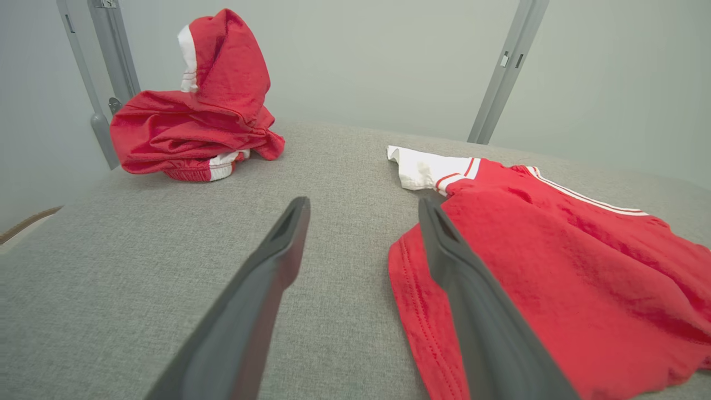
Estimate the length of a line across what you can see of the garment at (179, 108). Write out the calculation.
True size ~ 16.7 cm
Endpoints: (110, 133), (268, 77)
Apparent size = sqrt((268 - 110)**2 + (133 - 77)**2) = 168 px
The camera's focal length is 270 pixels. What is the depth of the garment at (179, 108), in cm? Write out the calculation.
Distance = focal length * true size / apparent size = 270 * 16.7 / 168 = 26.8 cm
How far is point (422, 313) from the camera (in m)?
0.191
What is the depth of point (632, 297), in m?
0.201
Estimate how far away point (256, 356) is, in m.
0.064
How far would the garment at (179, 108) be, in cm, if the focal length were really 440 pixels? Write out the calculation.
Distance = focal length * true size / apparent size = 440 * 16.7 / 168 = 43.7 cm
